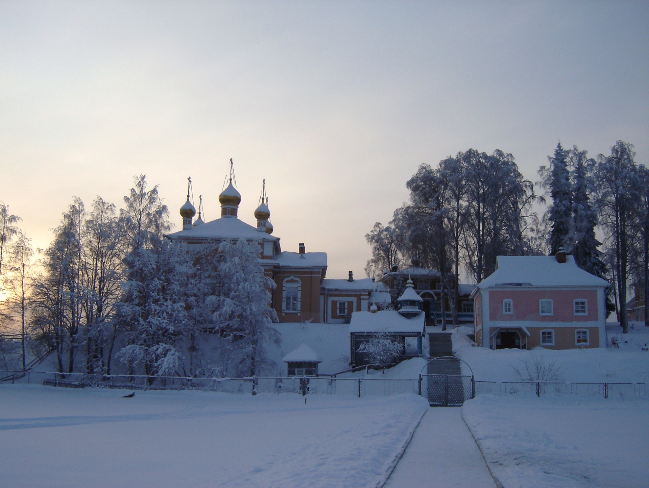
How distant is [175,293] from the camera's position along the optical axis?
29.4m

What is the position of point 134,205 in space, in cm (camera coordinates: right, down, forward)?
(-1060, -214, 2983)

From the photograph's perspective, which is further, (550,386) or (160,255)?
(160,255)

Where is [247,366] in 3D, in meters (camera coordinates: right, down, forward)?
(-4.11, 6.52, 28.41)

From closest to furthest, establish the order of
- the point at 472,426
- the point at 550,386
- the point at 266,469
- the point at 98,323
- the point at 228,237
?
1. the point at 266,469
2. the point at 472,426
3. the point at 550,386
4. the point at 98,323
5. the point at 228,237

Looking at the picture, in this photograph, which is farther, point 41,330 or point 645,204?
point 645,204

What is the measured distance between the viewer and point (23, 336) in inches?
1177

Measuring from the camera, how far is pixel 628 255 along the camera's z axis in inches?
1432

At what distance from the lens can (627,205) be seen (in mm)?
35250

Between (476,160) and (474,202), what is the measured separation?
3.03 meters

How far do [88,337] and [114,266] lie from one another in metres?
3.97

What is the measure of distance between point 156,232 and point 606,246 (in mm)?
29731

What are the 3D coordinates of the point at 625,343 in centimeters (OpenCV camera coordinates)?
(1788, 591, 3170)

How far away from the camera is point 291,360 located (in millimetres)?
27578

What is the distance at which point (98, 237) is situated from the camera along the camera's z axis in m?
29.7

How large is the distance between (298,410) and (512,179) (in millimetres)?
25574

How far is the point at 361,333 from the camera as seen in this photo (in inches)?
1206

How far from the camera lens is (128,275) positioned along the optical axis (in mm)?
28734

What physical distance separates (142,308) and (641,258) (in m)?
32.8

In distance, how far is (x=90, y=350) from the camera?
1150 inches

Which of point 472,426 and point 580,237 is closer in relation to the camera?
point 472,426

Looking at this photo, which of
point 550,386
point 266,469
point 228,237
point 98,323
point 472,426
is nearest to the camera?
point 266,469

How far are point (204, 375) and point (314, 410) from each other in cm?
1046
